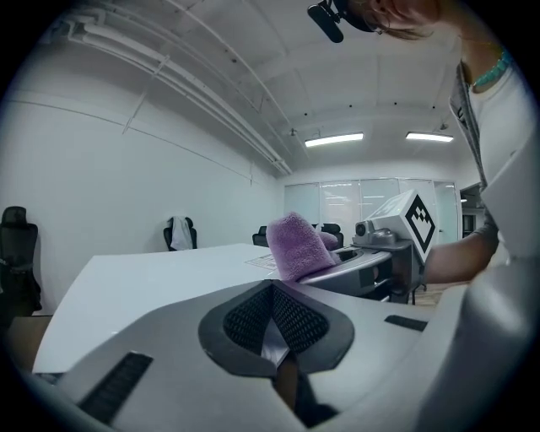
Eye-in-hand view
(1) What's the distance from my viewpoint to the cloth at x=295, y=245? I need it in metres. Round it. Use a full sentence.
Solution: From the viewpoint of this photo, the cloth at x=295, y=245 is 0.12 metres away.
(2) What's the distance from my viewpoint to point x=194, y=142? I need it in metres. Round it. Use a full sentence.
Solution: From the viewpoint of this photo, point x=194, y=142 is 1.70 metres away.
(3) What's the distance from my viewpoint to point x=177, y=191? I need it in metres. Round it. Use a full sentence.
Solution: From the viewpoint of this photo, point x=177, y=191 is 1.52 metres away.
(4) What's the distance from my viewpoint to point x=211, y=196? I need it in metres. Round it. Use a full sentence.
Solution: From the viewpoint of this photo, point x=211, y=196 is 2.04 metres away.
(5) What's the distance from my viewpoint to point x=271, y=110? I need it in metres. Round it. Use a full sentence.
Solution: From the viewpoint of this photo, point x=271, y=110 is 2.28 metres away.
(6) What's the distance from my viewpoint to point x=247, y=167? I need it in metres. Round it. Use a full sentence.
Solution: From the viewpoint of this photo, point x=247, y=167 is 2.89 metres away.
